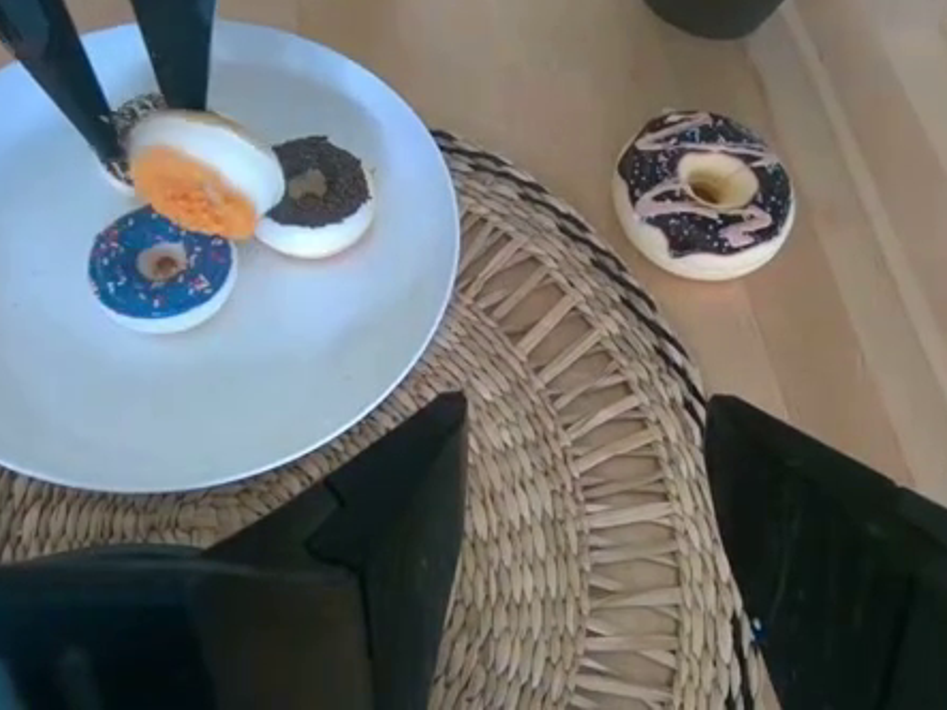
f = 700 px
If the blue sprinkled donut at (165,272) were picked up and set down at the chocolate-topped donut at (702,178), it would have traveled across the image to the right.
Moving the orange-crumbed donut at (182,187) over to the chocolate-topped donut at (702,178) requires a horizontal shift in the frame to the right.
Carrying the white plate at (107,409) to the chocolate-topped donut at (702,178) means a horizontal move to the right in the frame.
Toward the white plate at (107,409), the orange-crumbed donut at (182,187) must move in the image in this vertical direction: down.
